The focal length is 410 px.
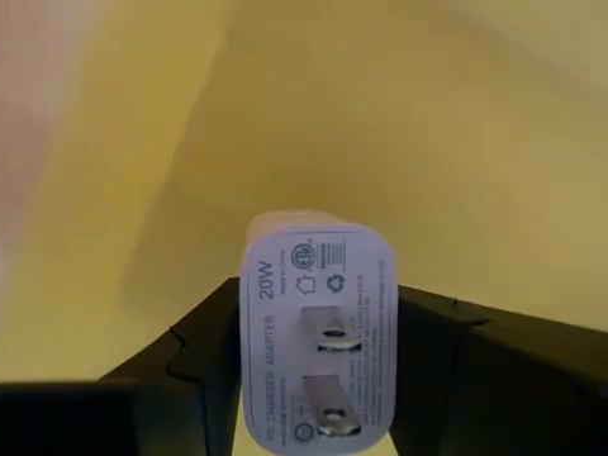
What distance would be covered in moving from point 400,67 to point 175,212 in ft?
0.258

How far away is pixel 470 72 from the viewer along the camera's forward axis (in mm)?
123

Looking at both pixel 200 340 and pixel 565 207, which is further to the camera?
pixel 565 207

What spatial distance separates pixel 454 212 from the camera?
13.4 cm

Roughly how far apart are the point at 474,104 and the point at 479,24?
0.021 metres

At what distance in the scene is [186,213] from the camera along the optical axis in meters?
0.125

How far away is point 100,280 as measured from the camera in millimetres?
129

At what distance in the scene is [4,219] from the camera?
121 millimetres

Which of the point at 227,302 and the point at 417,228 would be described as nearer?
the point at 227,302

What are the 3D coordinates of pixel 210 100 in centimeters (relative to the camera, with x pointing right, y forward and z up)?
(-2.7, 11.7, 3.7)

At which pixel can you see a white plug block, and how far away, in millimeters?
(319,332), 73 millimeters

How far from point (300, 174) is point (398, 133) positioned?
0.031m

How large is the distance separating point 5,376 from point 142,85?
11.5 centimetres

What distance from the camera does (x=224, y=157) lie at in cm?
12.2

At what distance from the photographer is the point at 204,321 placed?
2.98 inches

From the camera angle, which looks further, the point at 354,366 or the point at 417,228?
the point at 417,228

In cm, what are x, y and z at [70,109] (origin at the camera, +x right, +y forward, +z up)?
(-6.8, 11.4, 3.5)

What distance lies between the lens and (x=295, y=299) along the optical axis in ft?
0.246
